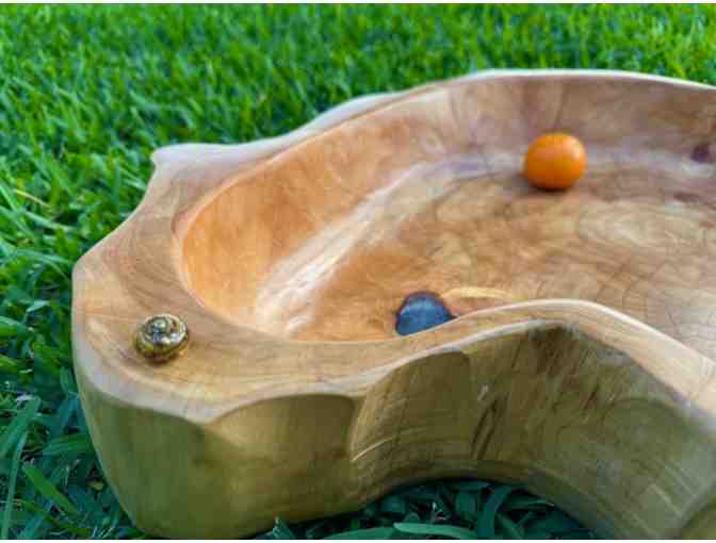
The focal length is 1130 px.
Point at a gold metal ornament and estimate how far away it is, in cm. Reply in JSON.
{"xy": [162, 338], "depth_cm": 48.8}
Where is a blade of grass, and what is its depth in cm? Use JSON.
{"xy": [436, 530], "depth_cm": 54.1}
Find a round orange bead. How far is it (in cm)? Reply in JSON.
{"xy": [555, 162], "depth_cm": 70.7}
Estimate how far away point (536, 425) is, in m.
0.53
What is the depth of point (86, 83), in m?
0.94
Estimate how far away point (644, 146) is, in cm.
74.2
